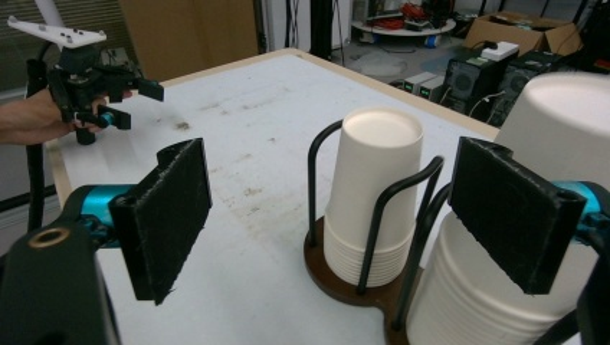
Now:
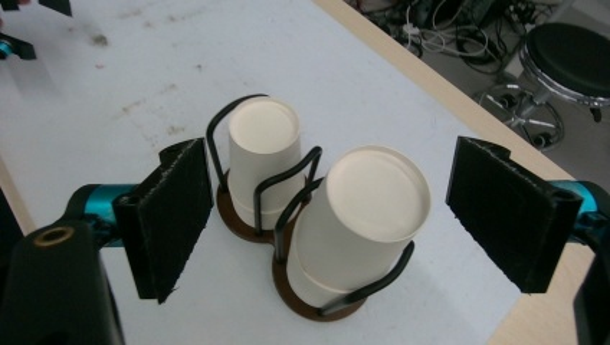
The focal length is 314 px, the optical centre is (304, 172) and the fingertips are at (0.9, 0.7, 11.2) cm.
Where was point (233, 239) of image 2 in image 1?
[327, 302]
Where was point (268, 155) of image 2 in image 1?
[393, 151]
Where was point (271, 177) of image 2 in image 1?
[392, 184]
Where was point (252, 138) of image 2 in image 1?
[368, 137]
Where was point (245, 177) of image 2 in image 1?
[359, 193]
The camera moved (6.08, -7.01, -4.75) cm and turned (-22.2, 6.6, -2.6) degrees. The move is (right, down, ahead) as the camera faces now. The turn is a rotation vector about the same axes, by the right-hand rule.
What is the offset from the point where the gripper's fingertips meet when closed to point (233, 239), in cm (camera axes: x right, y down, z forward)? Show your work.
In image 1: (327, 302)
Lens distortion: small
With the camera's turn undone = (327, 302) rotated by (22.2, -6.6, 2.6) degrees = (287, 173)
Disparity in y = 173 - 239 = -66 px
Pixels from centre = 173 - 172 = 1 px
Depth = (focal length · move down - pixels from centre · move ahead) / disparity = (314 · (-7.01) - 1 · (-4.75)) / (-66) = (-2201.14 - (-4.75)) / (-66) = -2196.39 / (-66) = 33.3 cm
Right of the camera = (x - centre x) · depth / focal length = (233 - 304) · 33.3 / 314 = -7.5 cm
Down from the camera = (y - centre y) · depth / focal length = (239 - 172) · 33.3 / 314 = 7.1 cm
From the fingertips = (right, down, depth) - fingertips = (-7.5, 7.1, 33.3) - (0.9, 0.7, 11.2) = (-8.4, 6.4, 22.1) cm
Between the fingers? no
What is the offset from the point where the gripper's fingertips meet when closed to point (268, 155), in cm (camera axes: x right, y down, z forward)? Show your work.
In image 1: (393, 151)
Lens distortion: small
With the camera's turn undone = (393, 151) rotated by (22.2, -6.6, 2.6) degrees = (366, 25)
Disparity in y = 25 - 155 = -130 px
Pixels from centre = 25 - 172 = -147 px
Depth = (focal length · move down - pixels from centre · move ahead) / disparity = (314 · (-7.01) - (-147) · (-4.75)) / (-130) = (-2201.14 - 698.25) / (-130) = -2899.39 / (-130) = 22.3 cm
Right of the camera = (x - centre x) · depth / focal length = (268 - 304) · 22.3 / 314 = -2.6 cm
Down from the camera = (y - centre y) · depth / focal length = (155 - 172) · 22.3 / 314 = -1.2 cm
From the fingertips = (right, down, depth) - fingertips = (-2.6, -1.2, 22.3) - (0.9, 0.7, 11.2) = (-3.5, -1.9, 11.1) cm
Between the fingers? no
